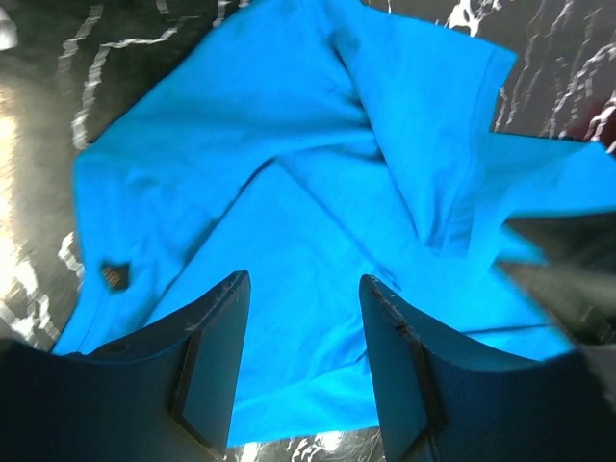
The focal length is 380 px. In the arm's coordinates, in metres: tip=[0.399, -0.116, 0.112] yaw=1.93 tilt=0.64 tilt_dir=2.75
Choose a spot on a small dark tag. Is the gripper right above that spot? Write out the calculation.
Small dark tag: pixel (114, 277)
Going straight down, the gripper lands at: (234, 208)
Error right in the picture ~ -0.072 m
Error up in the picture ~ -0.032 m
Picture right, in the arm's axes = (cos(yaw), sin(yaw)) = (cos(1.93), sin(1.93)) = (-0.352, 0.936)
Picture up, in the arm's axes = (-sin(yaw), cos(yaw)) = (-0.936, -0.352)
Move = error right * picture right + error up * picture up = -0.072 * (-0.352, 0.936) + (-0.032) * (-0.936, -0.352) = (0.055, -0.056) m
Goal = tip + move = (0.399, -0.116) + (0.055, -0.056) = (0.454, -0.172) m
Distance to move = sqrt(0.055**2 + (-0.056)**2) = 0.078 m
Lined up (within 0.02 m)? 0.078 >= 0.02, so no
